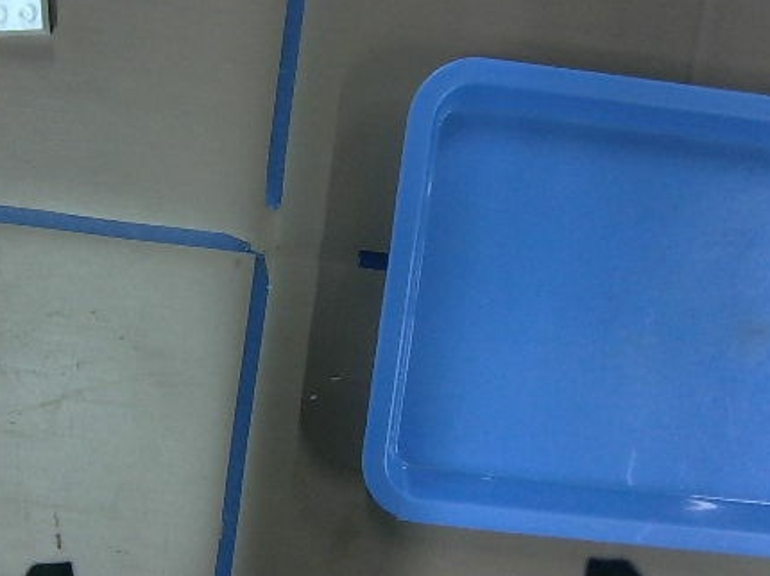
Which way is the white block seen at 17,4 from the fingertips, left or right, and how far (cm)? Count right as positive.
-15.6
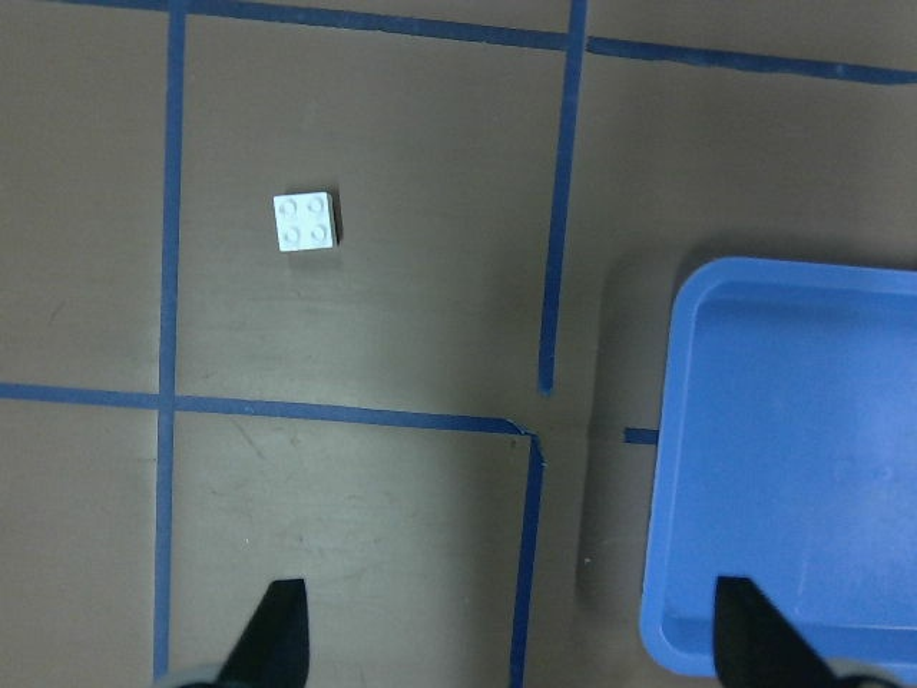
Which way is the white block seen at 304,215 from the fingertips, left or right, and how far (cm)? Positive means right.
-11.0
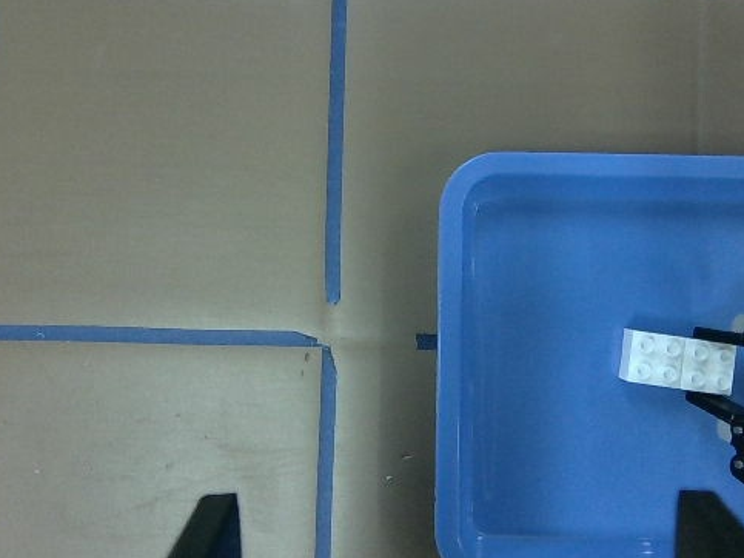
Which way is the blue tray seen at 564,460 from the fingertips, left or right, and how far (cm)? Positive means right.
8.7
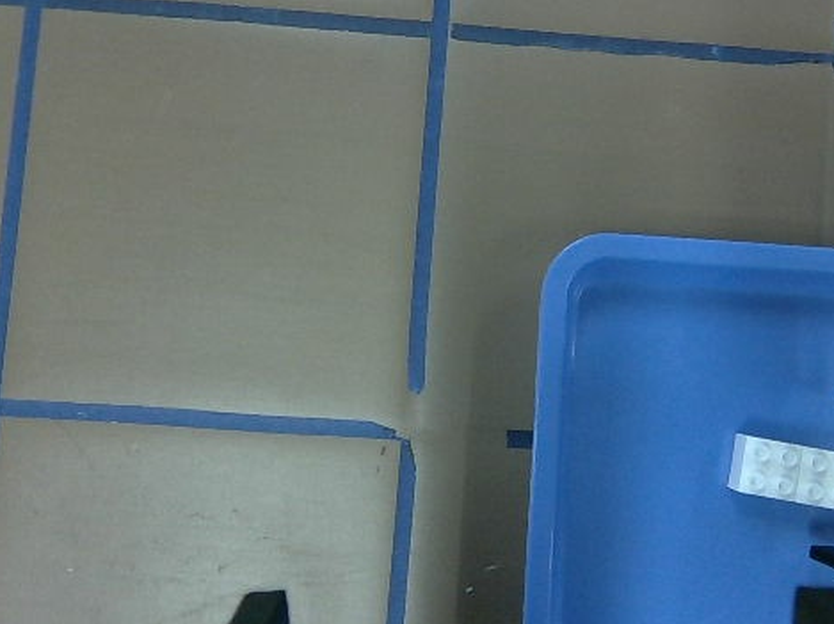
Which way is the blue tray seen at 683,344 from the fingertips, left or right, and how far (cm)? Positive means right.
10.4
